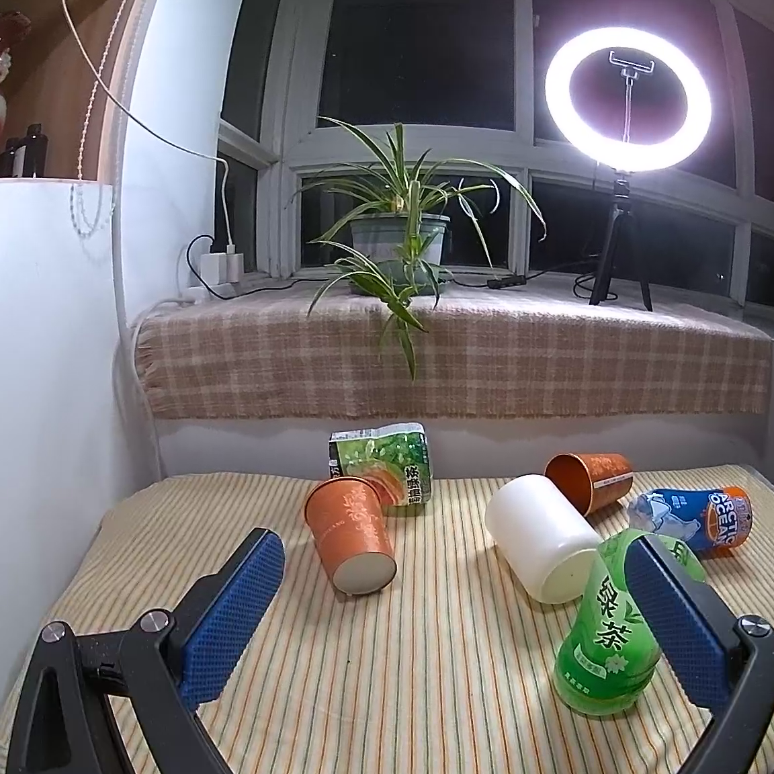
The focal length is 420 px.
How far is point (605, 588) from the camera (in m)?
0.185
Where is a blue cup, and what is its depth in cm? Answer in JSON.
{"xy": [697, 521], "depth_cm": 32.5}
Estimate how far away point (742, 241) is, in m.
1.160
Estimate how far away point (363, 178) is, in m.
1.021
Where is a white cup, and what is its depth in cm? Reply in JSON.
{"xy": [543, 547], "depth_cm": 28.9}
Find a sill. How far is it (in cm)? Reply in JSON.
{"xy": [449, 363], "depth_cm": 47.8}
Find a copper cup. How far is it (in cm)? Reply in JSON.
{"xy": [590, 480], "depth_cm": 38.0}
